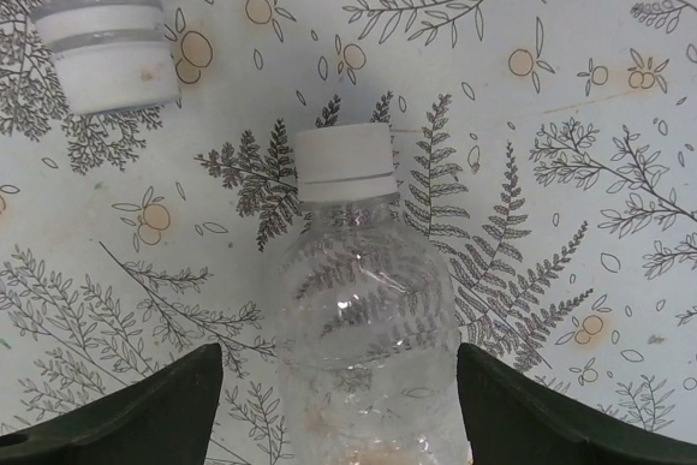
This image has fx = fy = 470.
<question>How far left/right must the TCP travel to sit in line with the bottle seen at (368, 343) in millimetres? Reply in plain English.</question>
<answer>11 mm right to line up with the bottle seen at (368, 343).</answer>
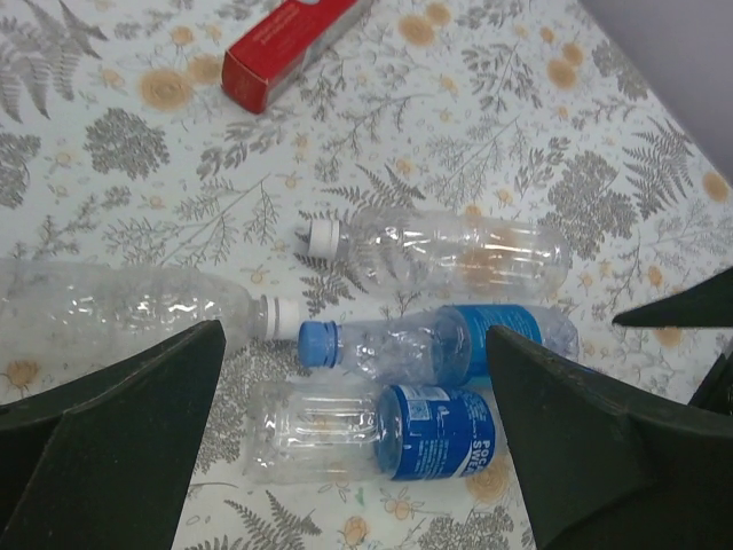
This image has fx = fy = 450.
<question>How far left/right must the TCP travel to sit in line with the blue label seen at (449, 432) in millimetres? Reply in plain English.</question>
<answer>62 mm right to line up with the blue label seen at (449, 432).</answer>
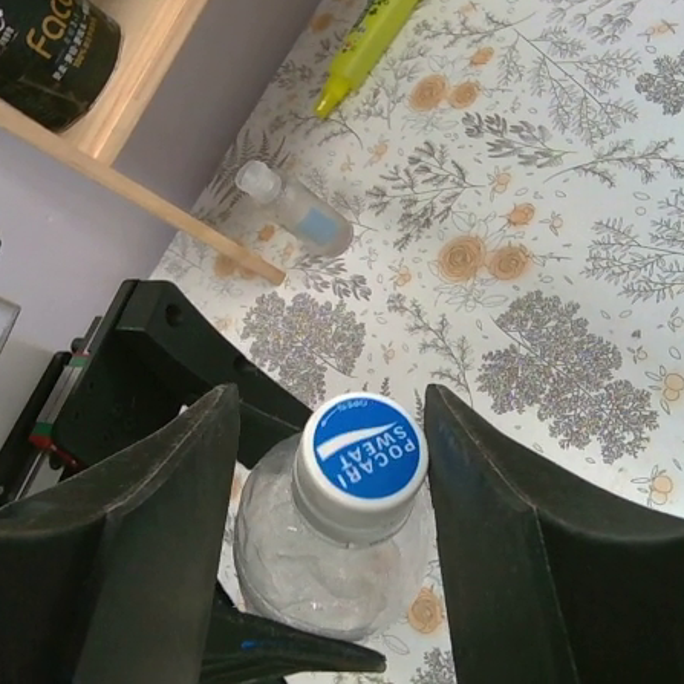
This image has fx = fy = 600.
<question>How far left/right must the TCP travel to sit in line with the bottle cap seen at (360, 465) in millimetres? Reply in plain English.</question>
<answer>7 mm right to line up with the bottle cap seen at (360, 465).</answer>
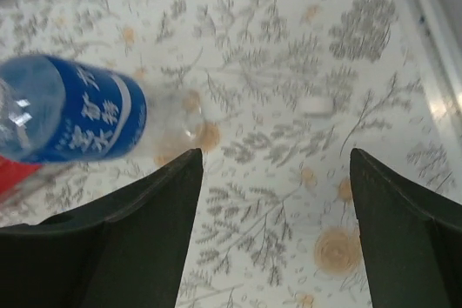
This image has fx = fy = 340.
<question>How far left/right must the TCP travel to sit in line with the bottle seen at (68, 111) in millimetres? Reply in plain English.</question>
<answer>110 mm left to line up with the bottle seen at (68, 111).</answer>
